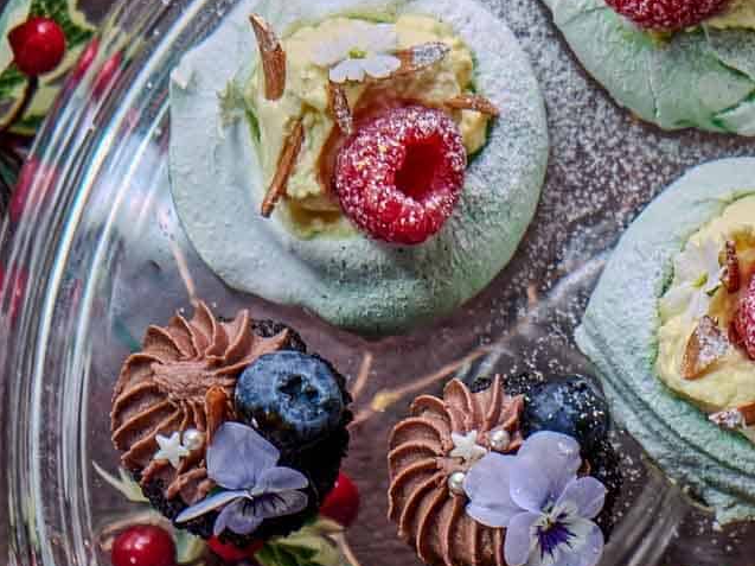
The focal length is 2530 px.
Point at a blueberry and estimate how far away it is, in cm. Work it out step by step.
Position in the image: (290, 398)
Edge pixels: (237, 383), (344, 412)
Apparent size = sqrt((344 - 237)^2 + (412 - 383)^2) = 111 px
Real size: about 1.7 cm
Distance from the camera = focal length * real size / apparent size = 2530 * 1.7 / 111 = 38.7 cm
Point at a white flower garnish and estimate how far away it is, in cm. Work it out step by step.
Position in the image: (358, 52)
Edge pixels: (312, 59), (398, 45)
Apparent size = sqrt((398 - 312)^2 + (59 - 45)^2) = 87 px
Real size: about 1.4 cm
Distance from the camera = focal length * real size / apparent size = 2530 * 1.4 / 87 = 40.7 cm
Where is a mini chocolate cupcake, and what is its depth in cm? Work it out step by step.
Position in the image: (229, 424)
Edge pixels: (129, 355), (328, 489)
Apparent size = sqrt((328 - 129)^2 + (489 - 355)^2) = 240 px
Real size: about 3.8 cm
Distance from the camera = focal length * real size / apparent size = 2530 * 3.8 / 240 = 40.1 cm
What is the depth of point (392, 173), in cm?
38.9
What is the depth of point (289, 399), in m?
0.395
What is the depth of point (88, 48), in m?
0.416
